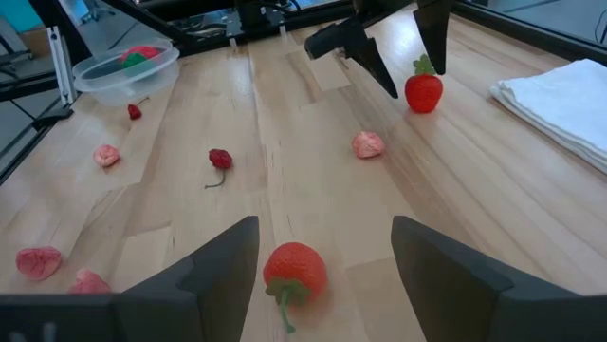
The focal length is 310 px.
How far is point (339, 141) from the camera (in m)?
0.328
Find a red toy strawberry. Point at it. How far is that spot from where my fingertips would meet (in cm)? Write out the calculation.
Where the fingertips would meet: pixel (329, 225), depth: about 10.9 cm
Red toy strawberry: pixel (424, 85), depth: about 32.4 cm
Forward = object depth - fingertip depth = 32.4 - 10.9 = 21.5 cm
Right of the fingertips: about 12.1 cm
Down from the fingertips: about -11.2 cm
Distance = sqrt(forward^2 + right^2 + down^2) = sqrt(21.5^2 + 12.1^2 + (-11.2)^2) = 27.1 cm
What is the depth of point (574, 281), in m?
0.181
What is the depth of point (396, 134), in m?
0.318
